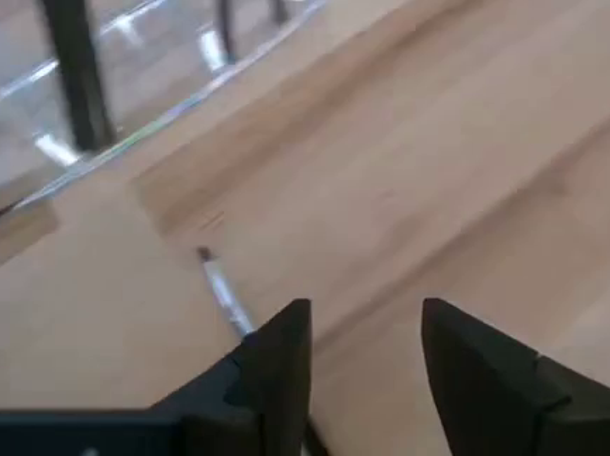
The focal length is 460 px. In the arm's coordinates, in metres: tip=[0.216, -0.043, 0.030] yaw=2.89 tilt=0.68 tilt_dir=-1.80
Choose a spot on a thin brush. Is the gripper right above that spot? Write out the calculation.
Thin brush: pixel (223, 287)
Going straight down, the gripper lands at: (362, 344)
Offset right in the image ≈ -0.048 m
Offset up in the image ≈ 0.020 m
Image right, in the arm's axes = (cos(yaw), sin(yaw)) = (cos(2.89), sin(2.89)) = (-0.969, 0.249)
Image up, in the arm's axes = (-sin(yaw), cos(yaw)) = (-0.249, -0.969)
Move = offset right · image right + offset up · image up = -0.048 · (-0.969, 0.249) + 0.020 · (-0.249, -0.969) = (0.042, -0.031) m
Goal = tip + move = (0.216, -0.043) + (0.042, -0.031) = (0.258, -0.074) m
Length of the move = √(0.042² + (-0.031)²) = 0.052 m
Lined up (within 0.02 m)? 0.052 ≥ 0.02, so no
